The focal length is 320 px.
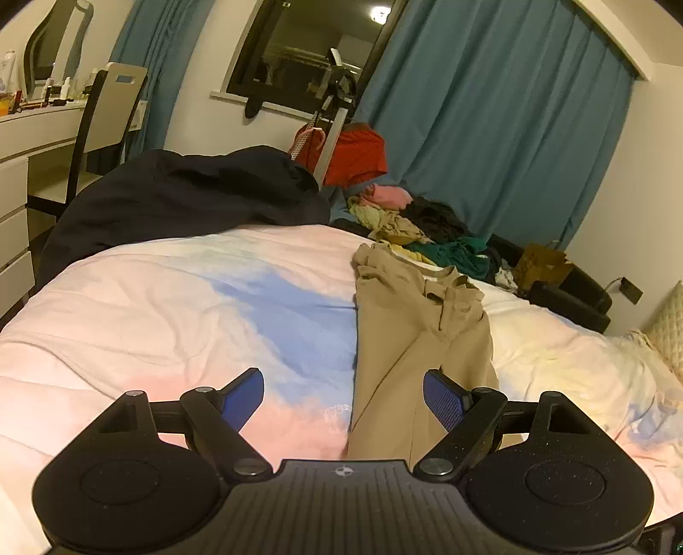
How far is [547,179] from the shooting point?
1.548 m

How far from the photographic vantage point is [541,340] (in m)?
0.632

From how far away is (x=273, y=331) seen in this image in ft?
1.165

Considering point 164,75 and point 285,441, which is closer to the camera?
point 285,441

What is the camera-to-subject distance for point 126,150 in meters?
1.270

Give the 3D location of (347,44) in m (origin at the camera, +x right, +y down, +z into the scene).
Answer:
(0.016, -1.390, 1.344)

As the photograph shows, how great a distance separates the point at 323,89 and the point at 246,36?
21.86 inches

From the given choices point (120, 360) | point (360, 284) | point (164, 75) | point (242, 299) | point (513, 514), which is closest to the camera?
point (513, 514)

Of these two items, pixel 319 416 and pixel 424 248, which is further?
pixel 424 248

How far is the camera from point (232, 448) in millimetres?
67

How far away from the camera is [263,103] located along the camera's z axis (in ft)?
4.599

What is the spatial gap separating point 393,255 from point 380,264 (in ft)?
0.177

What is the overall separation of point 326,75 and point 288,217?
53.45 inches

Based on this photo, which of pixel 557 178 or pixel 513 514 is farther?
pixel 557 178

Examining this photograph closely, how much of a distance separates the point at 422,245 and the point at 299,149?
25.11 inches

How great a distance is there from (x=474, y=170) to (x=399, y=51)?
761 millimetres

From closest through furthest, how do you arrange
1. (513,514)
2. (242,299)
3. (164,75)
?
(513,514), (242,299), (164,75)

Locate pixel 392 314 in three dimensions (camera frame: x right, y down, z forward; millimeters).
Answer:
(71, 28, 472)

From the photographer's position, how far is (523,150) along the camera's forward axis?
4.802 feet

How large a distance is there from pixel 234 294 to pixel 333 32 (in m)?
1.725

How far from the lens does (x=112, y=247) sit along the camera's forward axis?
35.8 cm

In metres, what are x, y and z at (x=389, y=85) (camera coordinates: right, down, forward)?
(0.221, -1.033, 1.293)

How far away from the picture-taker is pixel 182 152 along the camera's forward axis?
1.478 m
